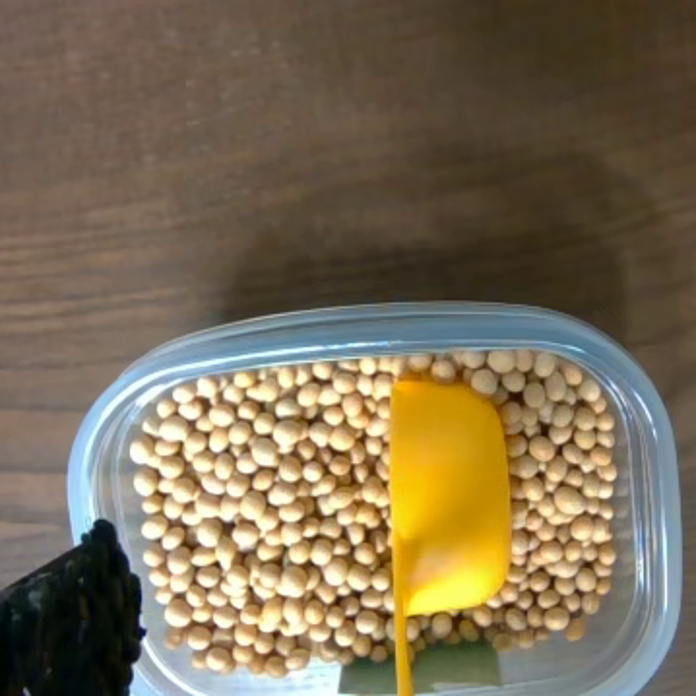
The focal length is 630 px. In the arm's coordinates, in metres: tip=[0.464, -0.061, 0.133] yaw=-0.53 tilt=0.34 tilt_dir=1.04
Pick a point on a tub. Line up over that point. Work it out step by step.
Tub: at (650, 483)
Where the gripper would land: (429, 456)
Gap right in the picture ~ 0.059 m
Gap up in the picture ~ -0.007 m
Picture right, in the arm's axes = (cos(yaw), sin(yaw)) = (cos(-0.53), sin(-0.53)) = (0.863, -0.506)
Picture up, in the arm's axes = (-sin(yaw), cos(yaw)) = (0.506, 0.863)
Move = gap right * picture right + gap up * picture up = 0.059 * (0.863, -0.506) + (-0.007) * (0.506, 0.863) = (0.047, -0.036) m
Target = tip + move = (0.464, -0.061) + (0.047, -0.036) = (0.511, -0.097) m
Length of the move = sqrt(0.047**2 + (-0.036)**2) = 0.059 m
Lined up to begin with (within 0.02 m)? 0.059 >= 0.02, so no
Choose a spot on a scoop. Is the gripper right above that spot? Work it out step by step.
Scoop: at (448, 508)
Where the gripper would land: (429, 456)
Gap right in the picture ~ 0.005 m
Gap up in the picture ~ -0.013 m
Picture right, in the arm's axes = (cos(yaw), sin(yaw)) = (cos(-0.53), sin(-0.53)) = (0.863, -0.506)
Picture up, in the arm's axes = (-sin(yaw), cos(yaw)) = (0.506, 0.863)
Move = gap right * picture right + gap up * picture up = 0.005 * (0.863, -0.506) + (-0.013) * (0.506, 0.863) = (-0.002, -0.014) m
Target = tip + move = (0.464, -0.061) + (-0.002, -0.014) = (0.462, -0.075) m
Length of the move = sqrt((-0.002)**2 + (-0.014)**2) = 0.014 m
Lined up (within 0.02 m)? 0.014 < 0.02, so yes
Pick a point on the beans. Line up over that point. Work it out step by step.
Beans: at (260, 506)
Where the gripper would land: (429, 456)
Gap right in the picture ~ -0.048 m
Gap up in the picture ~ -0.019 m
Picture right, in the arm's axes = (cos(yaw), sin(yaw)) = (cos(-0.53), sin(-0.53)) = (0.863, -0.506)
Picture up, in the arm's axes = (-sin(yaw), cos(yaw)) = (0.506, 0.863)
Move = gap right * picture right + gap up * picture up = -0.048 * (0.863, -0.506) + (-0.019) * (0.506, 0.863) = (-0.051, 0.008) m
Target = tip + move = (0.464, -0.061) + (-0.051, 0.008) = (0.413, -0.053) m
Length of the move = sqrt((-0.051)**2 + 0.008**2) = 0.052 m
Lined up to begin with (within 0.02 m)? 0.052 >= 0.02, so no
